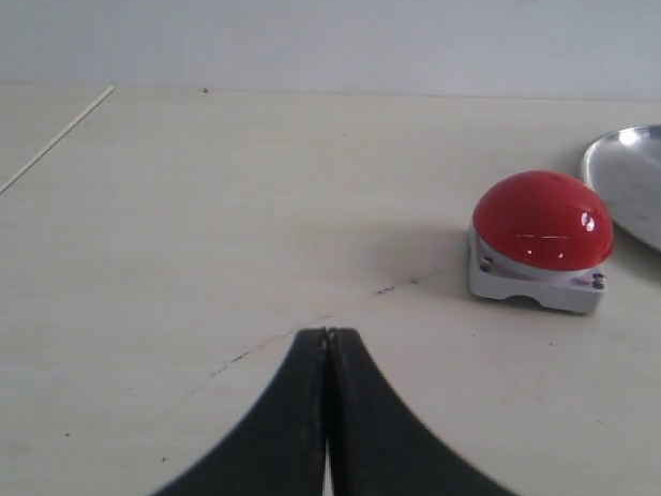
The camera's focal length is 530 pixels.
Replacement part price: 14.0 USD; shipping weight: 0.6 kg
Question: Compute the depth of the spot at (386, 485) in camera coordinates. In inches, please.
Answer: 2.5

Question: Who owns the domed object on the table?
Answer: I can't tell from the photo who owns it.

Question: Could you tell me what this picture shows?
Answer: A pale tabletop with a big red domed button on a light base, part of a shiny silvery item at the right edge, and a dark gripper reaching in from the bottom.

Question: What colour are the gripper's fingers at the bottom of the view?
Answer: Black or very dark grey.

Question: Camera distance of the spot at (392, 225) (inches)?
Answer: 17.5

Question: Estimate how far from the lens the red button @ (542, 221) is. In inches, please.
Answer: 13.5

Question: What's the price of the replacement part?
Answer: The replacement part costs 14.0 USD.

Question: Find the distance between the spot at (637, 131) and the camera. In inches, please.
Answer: 20.8

